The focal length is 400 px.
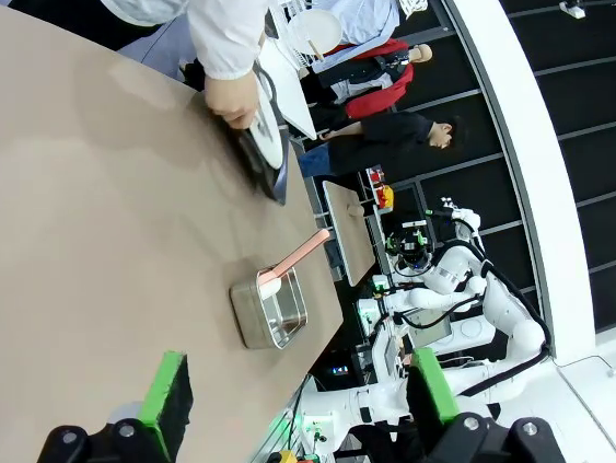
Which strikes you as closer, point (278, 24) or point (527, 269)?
point (278, 24)

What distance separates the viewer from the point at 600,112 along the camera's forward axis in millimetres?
3458

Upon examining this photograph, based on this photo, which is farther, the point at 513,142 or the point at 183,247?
the point at 513,142

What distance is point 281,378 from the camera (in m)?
0.678

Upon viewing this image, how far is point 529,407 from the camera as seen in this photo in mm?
3199

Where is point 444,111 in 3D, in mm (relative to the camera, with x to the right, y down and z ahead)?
(1519, -1342, 4109)

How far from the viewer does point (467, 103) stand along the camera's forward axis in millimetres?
4020

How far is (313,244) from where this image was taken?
620 millimetres

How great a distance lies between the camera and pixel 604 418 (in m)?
2.504

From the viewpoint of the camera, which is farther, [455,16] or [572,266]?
[455,16]

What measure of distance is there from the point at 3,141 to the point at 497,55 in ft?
15.084

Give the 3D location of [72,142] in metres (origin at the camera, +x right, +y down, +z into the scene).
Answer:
(-0.249, -0.097, 0.365)

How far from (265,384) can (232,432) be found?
0.136 m

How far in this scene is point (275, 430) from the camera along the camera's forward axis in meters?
0.889

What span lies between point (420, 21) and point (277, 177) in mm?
4311

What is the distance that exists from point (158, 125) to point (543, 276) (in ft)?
13.939

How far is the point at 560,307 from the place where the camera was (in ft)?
11.940
